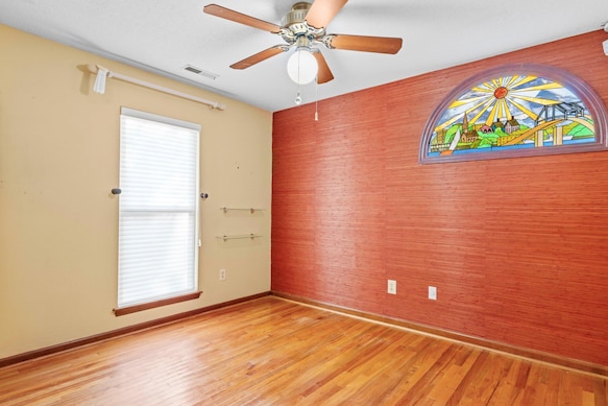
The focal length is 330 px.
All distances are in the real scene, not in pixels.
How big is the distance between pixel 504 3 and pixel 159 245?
3.40 m

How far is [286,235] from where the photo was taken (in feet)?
14.0

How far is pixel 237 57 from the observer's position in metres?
2.88

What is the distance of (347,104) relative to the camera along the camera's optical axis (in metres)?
3.70

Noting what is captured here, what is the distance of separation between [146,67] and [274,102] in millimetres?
1459

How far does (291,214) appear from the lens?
4.22 metres

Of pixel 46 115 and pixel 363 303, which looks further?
pixel 363 303

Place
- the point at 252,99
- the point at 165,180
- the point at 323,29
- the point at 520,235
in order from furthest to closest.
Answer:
the point at 252,99, the point at 165,180, the point at 520,235, the point at 323,29

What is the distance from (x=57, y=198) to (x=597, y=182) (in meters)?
4.02

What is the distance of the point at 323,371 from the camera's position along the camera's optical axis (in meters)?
2.36

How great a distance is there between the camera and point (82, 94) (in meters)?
2.81

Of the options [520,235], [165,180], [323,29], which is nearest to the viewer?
[323,29]

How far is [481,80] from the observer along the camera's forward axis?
278 cm

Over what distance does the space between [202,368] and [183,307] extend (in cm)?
121

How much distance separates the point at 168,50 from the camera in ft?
9.09

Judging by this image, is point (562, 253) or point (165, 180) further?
point (165, 180)

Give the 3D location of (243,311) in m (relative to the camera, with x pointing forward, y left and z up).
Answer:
(3.72, 0.68, -1.22)

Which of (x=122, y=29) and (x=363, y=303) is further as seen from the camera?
(x=363, y=303)

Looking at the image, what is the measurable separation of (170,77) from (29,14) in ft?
3.89

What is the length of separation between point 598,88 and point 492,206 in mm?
1063

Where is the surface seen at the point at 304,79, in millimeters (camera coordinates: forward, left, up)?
(2190, -3, 809)

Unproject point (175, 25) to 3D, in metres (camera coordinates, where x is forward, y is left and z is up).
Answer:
(2.39, 0.90, 1.25)

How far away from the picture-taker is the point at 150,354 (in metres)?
2.64
